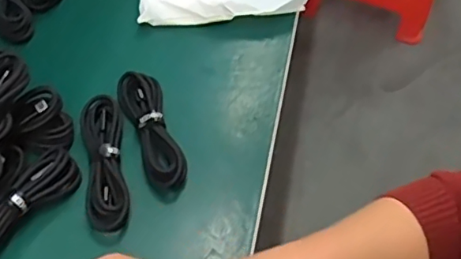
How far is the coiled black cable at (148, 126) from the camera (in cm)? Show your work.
Opposite edges: (131, 71), (174, 194)
True size ≈ 11.1 cm
Size in pixels = √((174 - 131)² + (194 - 71)²) = 130 px
Focal length ≈ 550 px
Depth = focal length · true size / size in pixels = 550 · 11.1 / 130 = 47.0 cm
